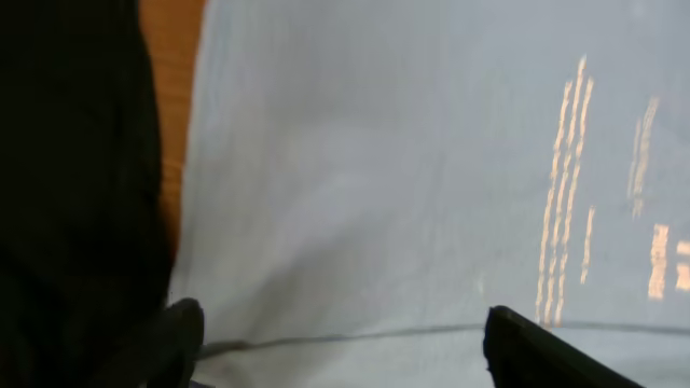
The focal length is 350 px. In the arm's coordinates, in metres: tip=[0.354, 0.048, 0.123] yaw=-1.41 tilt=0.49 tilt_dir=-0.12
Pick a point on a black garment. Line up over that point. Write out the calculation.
Black garment: at (87, 262)
Spot straight below the gripper: (315, 248)
Gap right in the picture ≈ -0.127 m
Gap up in the picture ≈ -0.005 m
Picture right, in the arm's axes = (cos(yaw), sin(yaw)) = (cos(-1.41), sin(-1.41)) = (0.160, -0.987)
Picture up, in the arm's axes = (-sin(yaw), cos(yaw)) = (0.987, 0.160)
Move = gap right · picture right + gap up · picture up = -0.127 · (0.160, -0.987) + (-0.005) · (0.987, 0.160) = (-0.025, 0.125) m
Goal = tip + move = (0.354, 0.048) + (-0.025, 0.125) = (0.329, 0.173) m
Length of the move = √((-0.025)² + 0.125²) = 0.127 m
Lined up already (within 0.02 m)? 0.127 ≥ 0.02, so no
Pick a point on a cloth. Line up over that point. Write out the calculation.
Cloth: at (372, 178)
Spot straight below the gripper: (315, 248)
Gap right in the picture ≈ 0.037 m
Gap up in the picture ≈ 0.046 m
Picture right, in the arm's axes = (cos(yaw), sin(yaw)) = (cos(-1.41), sin(-1.41)) = (0.160, -0.987)
Picture up, in the arm's axes = (-sin(yaw), cos(yaw)) = (0.987, 0.160)
Move = gap right · picture right + gap up · picture up = 0.037 · (0.160, -0.987) + 0.046 · (0.987, 0.160) = (0.051, -0.029) m
Goal = tip + move = (0.354, 0.048) + (0.051, -0.029) = (0.405, 0.019) m
Length of the move = √(0.051² + (-0.029)²) = 0.059 m
Lined up already (within 0.02 m)? 0.059 ≥ 0.02, so no
